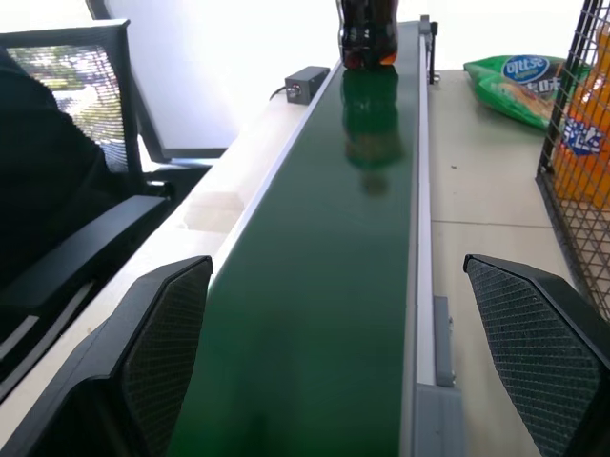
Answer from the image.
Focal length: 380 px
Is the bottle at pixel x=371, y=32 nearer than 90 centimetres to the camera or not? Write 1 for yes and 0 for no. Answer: 1
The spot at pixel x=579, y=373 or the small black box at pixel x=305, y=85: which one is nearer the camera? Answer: The spot at pixel x=579, y=373
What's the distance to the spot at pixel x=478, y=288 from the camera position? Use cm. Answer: 9.9 centimetres
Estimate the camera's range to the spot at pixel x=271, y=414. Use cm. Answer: 10.4 centimetres
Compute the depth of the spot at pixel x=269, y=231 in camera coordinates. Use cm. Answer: 17.6 centimetres
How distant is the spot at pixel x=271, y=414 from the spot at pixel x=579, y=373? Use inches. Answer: 3.0 inches
